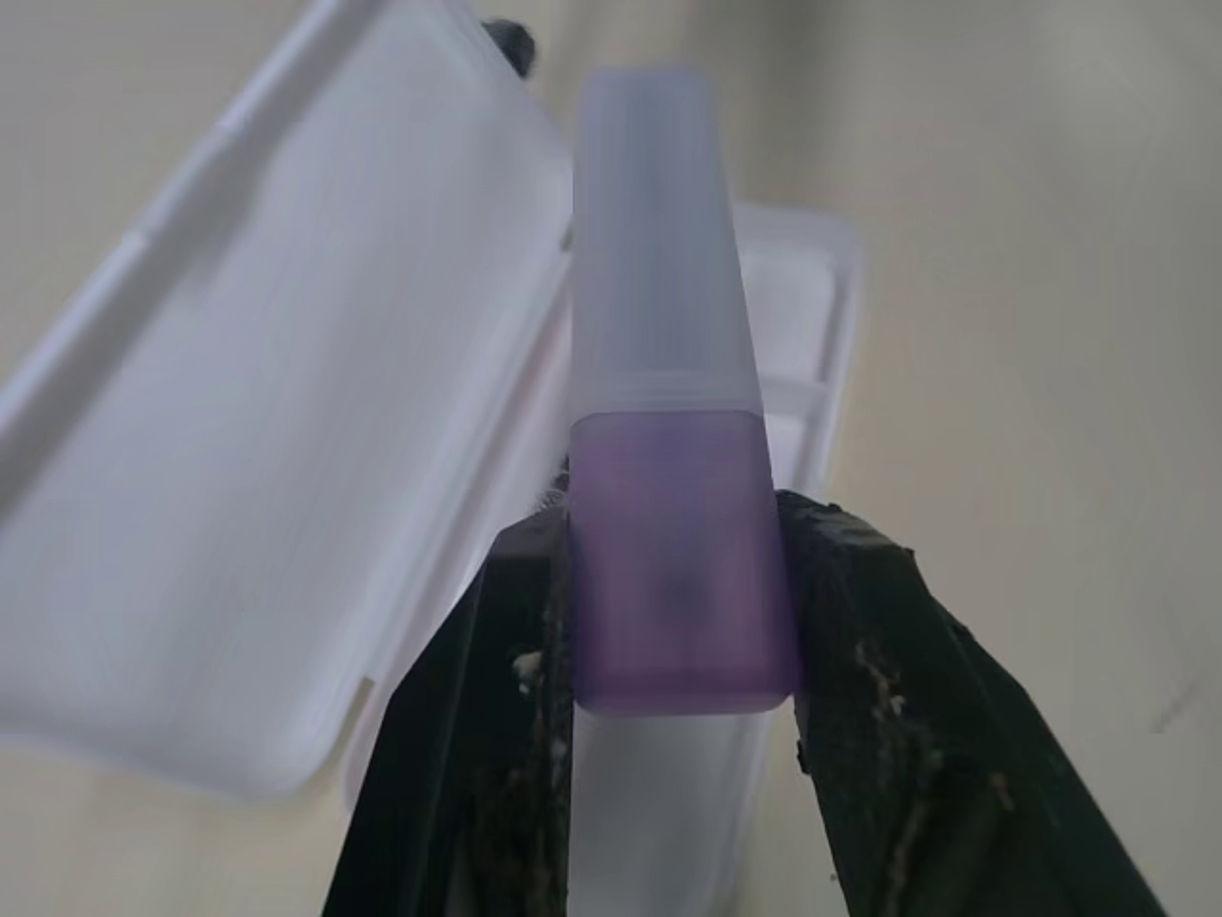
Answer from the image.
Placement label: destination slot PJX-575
distance the object at pixel [671, 497] and the open case at pixel [270, 497]
0.101 metres
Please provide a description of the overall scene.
A pair of dark, worn gripper jaws holds a slender object that is purple at one end and translucent at the other. Behind it, an open white case rests on a plain, pale surface.
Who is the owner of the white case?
The photo cannot tell this.
Which is nearer to us in this shot, the open case at pixel [270, 497] or the object at pixel [671, 497]?
The object at pixel [671, 497]
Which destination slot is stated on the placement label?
The stated destination slot is PJX-575.
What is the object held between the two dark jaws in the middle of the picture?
It is a slender, box-shaped object with a translucent pale upper part and a purple lower part.
open gripper how much for the object at pixel [671, 497]?
0.027 metres
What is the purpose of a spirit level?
A spirit level is used to check whether a surface is perfectly horizontal or vertical.
